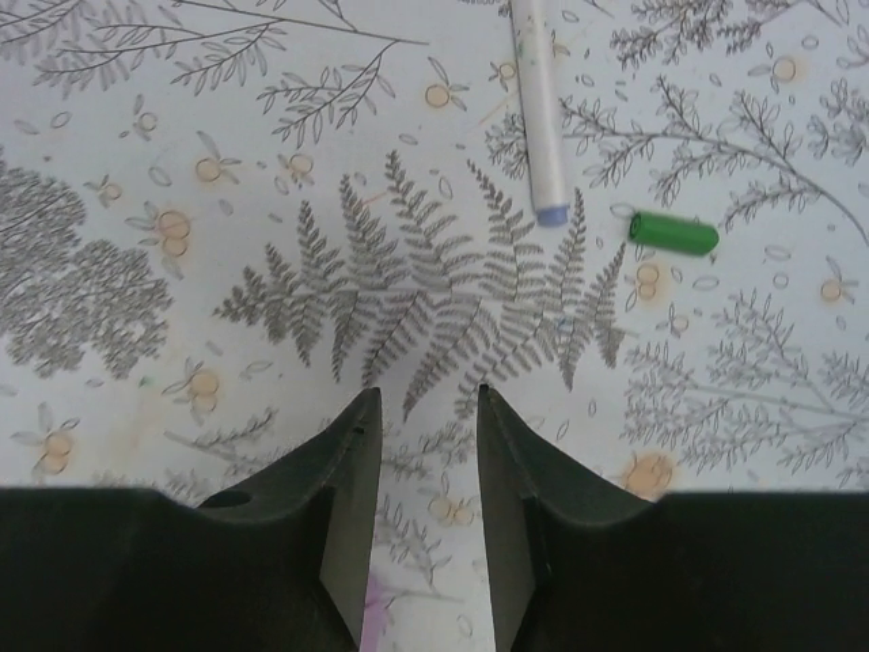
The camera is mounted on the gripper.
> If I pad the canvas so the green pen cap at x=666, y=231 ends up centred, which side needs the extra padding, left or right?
right
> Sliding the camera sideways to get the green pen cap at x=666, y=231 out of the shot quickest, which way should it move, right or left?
left
